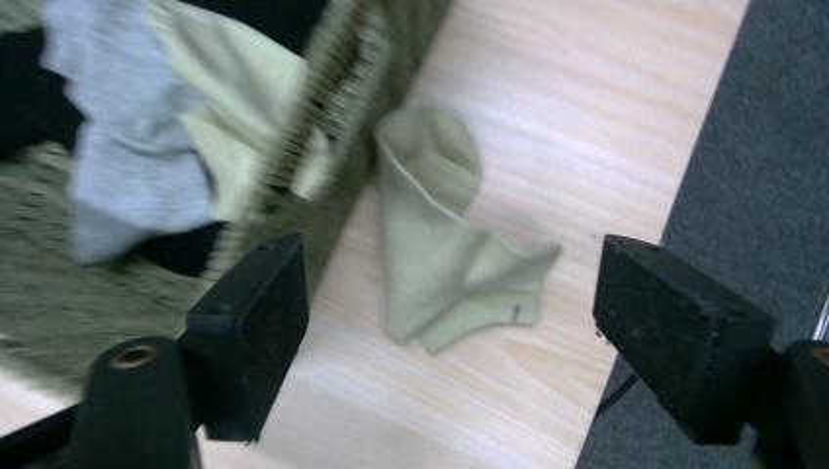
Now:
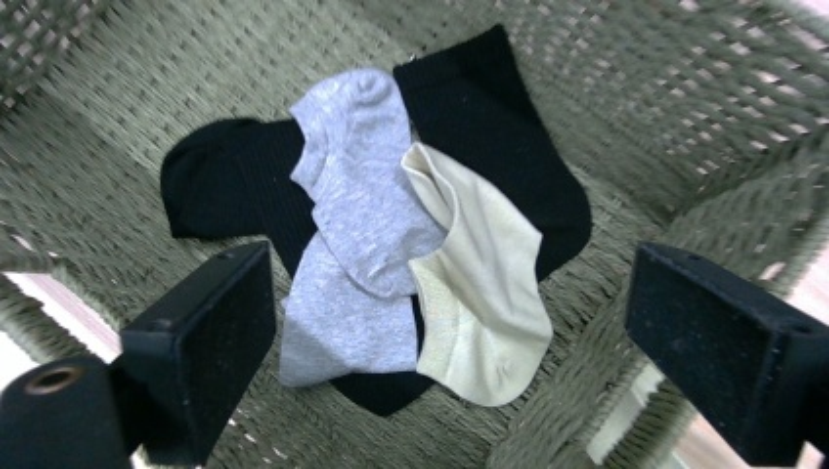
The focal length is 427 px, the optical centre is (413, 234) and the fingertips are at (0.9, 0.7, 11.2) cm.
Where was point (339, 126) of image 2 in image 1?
[87, 9]
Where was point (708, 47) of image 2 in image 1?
out of view
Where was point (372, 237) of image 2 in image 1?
[132, 99]
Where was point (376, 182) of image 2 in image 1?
[132, 52]
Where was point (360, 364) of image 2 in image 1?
[154, 223]
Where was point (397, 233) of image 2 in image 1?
[160, 91]
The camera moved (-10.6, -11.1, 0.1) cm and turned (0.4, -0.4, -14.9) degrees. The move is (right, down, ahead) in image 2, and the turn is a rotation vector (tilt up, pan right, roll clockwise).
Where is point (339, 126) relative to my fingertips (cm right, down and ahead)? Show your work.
Same point in image 1: (87, 9)
Lens distortion: small
With the camera's turn undone = (87, 9) rotated by (-0.4, 0.4, 14.9) degrees = (161, -61)
Parallax in y = -61 - 126 = -187 px
Pixels from centre = -61 - 234 = -295 px
Depth = (focal length * move down - pixels from centre * move ahead) / parallax = (427 * (-11.1) - (-295) * 0.1) / (-187) = (-4739.7 - (-29.5)) / (-187) = -4710.2 / (-187) = 25.2 cm
Right of the camera = (x - centre x) * depth / focal length = (339 - 413) * 25.2 / 427 = -4.4 cm
Down from the camera = (y - centre y) * depth / focal length = (126 - 234) * 25.2 / 427 = -6.4 cm
From the fingertips = (right, down, depth) - fingertips = (-4.4, -6.4, 25.2) - (0.9, 0.7, 11.2) = (-5.3, -7.1, 14.0) cm
Between the fingers? no
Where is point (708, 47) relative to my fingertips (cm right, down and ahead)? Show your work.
Same point in image 1: out of view, so can't triangulate
Estimated depth ≈ 17.7 cm
Right of the camera ≈ 12.4 cm
Down from the camera ≈ -7.8 cm
From the fingertips = (right, down, depth) - fingertips = (12.4, -7.8, 17.7) - (0.9, 0.7, 11.2) = (11.5, -8.5, 6.5) cm
Between the fingers? no
